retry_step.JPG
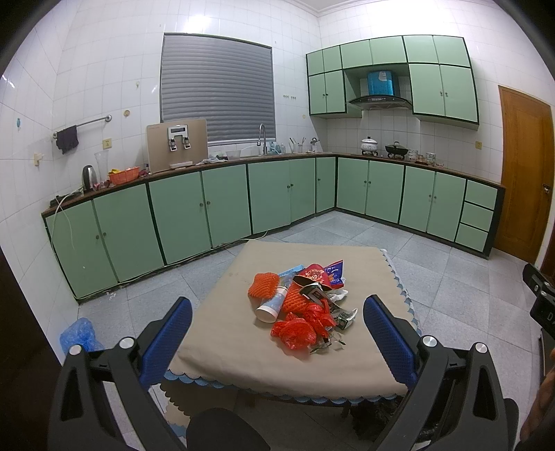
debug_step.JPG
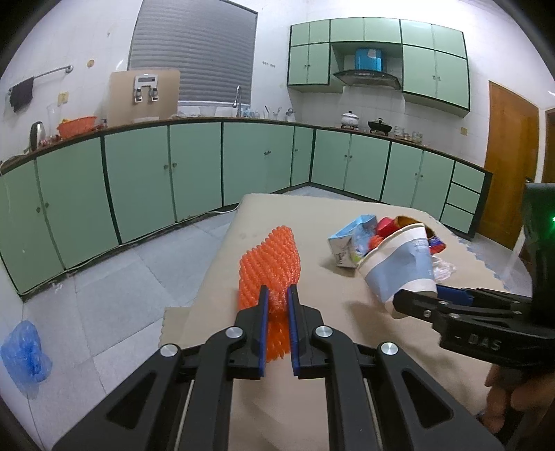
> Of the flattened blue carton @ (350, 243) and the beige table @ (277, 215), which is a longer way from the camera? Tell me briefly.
The beige table sits farther back.
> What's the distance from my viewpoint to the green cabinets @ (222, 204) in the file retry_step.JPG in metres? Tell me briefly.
It's roughly 1.76 m from the lens.
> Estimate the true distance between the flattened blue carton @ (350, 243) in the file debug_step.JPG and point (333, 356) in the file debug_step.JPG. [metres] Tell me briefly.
Looks like 0.23 m.
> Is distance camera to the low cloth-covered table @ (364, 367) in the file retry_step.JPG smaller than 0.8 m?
yes
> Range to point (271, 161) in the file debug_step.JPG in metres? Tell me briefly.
Depth: 1.95 m.
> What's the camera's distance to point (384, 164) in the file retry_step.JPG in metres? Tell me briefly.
The camera is 2.10 m from point (384, 164) in the file retry_step.JPG.
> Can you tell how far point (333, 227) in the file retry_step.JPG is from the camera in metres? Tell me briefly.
I'd estimate 2.32 m.
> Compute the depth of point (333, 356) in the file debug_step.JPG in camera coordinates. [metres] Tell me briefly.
Its depth is about 0.06 m.
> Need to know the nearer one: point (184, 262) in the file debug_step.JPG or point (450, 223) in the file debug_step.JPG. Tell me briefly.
Pretty sure it's point (184, 262) in the file debug_step.JPG.
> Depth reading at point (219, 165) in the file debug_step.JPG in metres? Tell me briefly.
Roughly 1.51 m.
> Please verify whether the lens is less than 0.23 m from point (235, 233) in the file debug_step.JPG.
no
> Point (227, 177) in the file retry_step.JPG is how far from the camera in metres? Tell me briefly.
1.71 m from the camera.
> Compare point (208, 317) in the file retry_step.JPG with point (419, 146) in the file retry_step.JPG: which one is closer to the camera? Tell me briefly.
The closer one is point (208, 317) in the file retry_step.JPG.
